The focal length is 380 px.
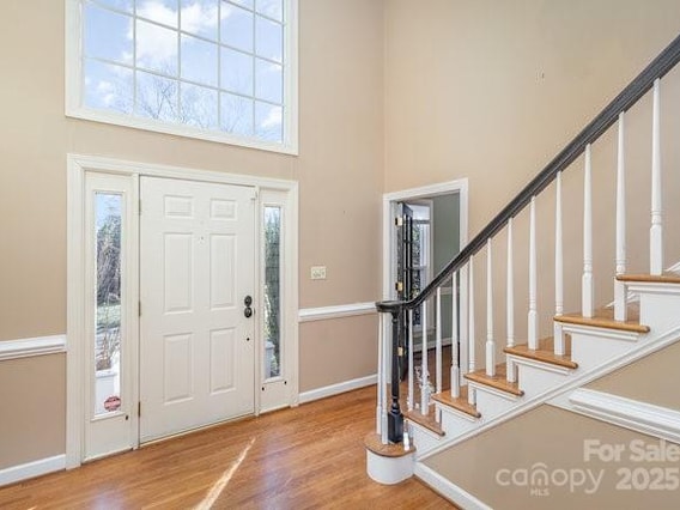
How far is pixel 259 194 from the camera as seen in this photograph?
3.27 meters

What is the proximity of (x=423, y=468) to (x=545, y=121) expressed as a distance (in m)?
2.51

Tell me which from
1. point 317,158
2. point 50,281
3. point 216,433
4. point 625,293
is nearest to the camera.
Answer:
point 625,293

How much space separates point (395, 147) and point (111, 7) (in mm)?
2642

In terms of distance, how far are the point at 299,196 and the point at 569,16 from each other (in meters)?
2.39

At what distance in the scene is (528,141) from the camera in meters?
2.91

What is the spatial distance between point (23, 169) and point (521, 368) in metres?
3.06

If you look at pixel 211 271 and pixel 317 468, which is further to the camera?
pixel 211 271

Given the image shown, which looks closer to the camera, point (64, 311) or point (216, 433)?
point (64, 311)

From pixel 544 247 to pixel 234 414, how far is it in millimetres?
2760

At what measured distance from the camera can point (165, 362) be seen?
2849mm

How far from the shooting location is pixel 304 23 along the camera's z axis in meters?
3.55

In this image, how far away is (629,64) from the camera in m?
2.46

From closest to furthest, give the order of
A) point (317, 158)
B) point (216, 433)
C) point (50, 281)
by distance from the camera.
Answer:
point (50, 281) → point (216, 433) → point (317, 158)

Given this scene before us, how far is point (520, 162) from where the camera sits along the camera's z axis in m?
2.96

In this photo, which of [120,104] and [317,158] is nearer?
[120,104]

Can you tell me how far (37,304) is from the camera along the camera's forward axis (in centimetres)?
235

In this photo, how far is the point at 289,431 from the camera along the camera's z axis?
3011 mm

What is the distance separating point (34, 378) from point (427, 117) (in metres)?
3.68

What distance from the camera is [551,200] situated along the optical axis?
2.81m

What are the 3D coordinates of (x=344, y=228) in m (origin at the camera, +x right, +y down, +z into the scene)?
(0.04, -0.27, 3.85)

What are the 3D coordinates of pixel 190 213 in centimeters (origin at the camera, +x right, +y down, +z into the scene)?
(-117, -32, 293)

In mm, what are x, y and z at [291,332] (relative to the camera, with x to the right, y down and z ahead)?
(-449, 707, 3488)
